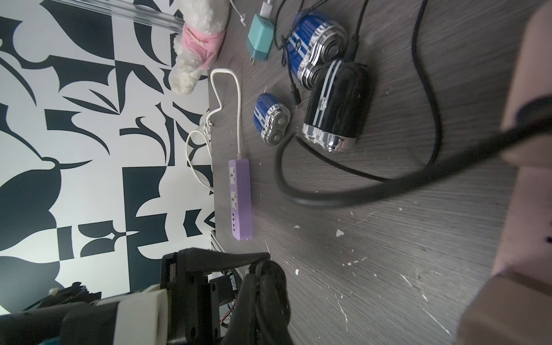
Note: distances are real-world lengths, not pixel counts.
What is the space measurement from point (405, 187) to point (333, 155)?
7.6cm

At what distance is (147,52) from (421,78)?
831 millimetres

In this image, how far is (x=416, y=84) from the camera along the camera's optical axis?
0.136 metres

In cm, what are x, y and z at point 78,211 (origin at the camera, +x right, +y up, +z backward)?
(-58.9, -10.9, -60.4)

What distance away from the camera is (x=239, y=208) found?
1.323 feet

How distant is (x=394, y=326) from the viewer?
0.524 feet

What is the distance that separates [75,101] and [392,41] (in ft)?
2.707

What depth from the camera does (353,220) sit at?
190 mm

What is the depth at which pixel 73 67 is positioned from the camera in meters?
0.590

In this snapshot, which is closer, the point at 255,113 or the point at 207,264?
the point at 207,264

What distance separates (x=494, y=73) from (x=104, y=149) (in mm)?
839

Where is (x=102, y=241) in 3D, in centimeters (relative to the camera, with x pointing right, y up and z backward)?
(-53.8, -20.6, -63.5)

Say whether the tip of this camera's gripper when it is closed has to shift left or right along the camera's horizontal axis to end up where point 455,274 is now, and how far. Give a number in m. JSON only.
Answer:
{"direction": "right", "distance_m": 0.120}

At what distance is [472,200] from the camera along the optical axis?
0.374ft

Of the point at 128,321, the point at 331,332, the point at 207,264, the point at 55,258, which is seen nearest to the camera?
the point at 128,321

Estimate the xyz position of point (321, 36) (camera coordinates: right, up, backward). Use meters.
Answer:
(0.049, 0.116, -0.174)

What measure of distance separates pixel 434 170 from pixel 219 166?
0.582 m

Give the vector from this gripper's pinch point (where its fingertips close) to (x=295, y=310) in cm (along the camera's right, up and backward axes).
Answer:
(4.4, -14.1, -19.6)

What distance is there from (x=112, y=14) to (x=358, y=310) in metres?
0.955

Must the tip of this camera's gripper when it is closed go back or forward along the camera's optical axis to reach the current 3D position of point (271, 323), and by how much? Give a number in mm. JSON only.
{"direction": "back", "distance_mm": 29}

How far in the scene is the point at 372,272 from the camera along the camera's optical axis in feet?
0.573

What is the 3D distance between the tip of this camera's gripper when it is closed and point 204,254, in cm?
11.8

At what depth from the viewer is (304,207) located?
0.257 m

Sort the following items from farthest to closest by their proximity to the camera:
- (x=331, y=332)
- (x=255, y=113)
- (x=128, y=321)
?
(x=255, y=113), (x=331, y=332), (x=128, y=321)

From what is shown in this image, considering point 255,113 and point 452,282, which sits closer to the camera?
point 452,282

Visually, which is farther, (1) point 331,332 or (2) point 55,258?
(2) point 55,258

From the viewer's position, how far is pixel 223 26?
460mm
